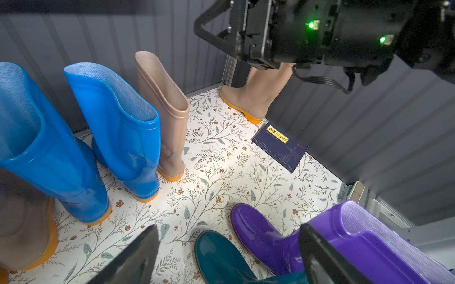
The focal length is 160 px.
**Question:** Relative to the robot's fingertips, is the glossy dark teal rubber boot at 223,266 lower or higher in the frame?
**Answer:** lower

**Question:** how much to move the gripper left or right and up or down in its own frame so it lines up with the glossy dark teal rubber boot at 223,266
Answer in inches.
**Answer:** left 0.3, down 9.9

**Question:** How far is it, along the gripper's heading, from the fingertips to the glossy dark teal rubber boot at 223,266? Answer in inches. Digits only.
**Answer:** 4.3

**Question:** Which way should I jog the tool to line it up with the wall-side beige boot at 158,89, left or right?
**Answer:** left

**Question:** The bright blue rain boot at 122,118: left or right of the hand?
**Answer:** left

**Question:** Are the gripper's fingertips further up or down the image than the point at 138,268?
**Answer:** up

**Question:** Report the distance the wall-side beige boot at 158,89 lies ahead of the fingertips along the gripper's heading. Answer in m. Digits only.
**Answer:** 0.202

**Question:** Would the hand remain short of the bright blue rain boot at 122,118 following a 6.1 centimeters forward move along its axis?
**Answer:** yes

